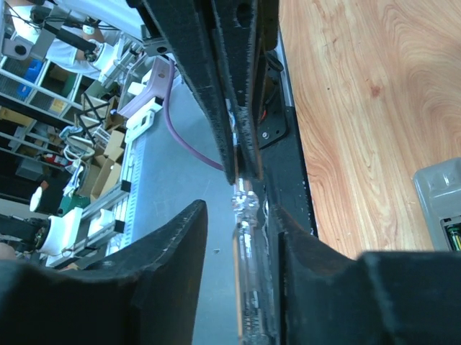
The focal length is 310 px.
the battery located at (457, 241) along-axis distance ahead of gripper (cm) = 3
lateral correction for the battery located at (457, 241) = right
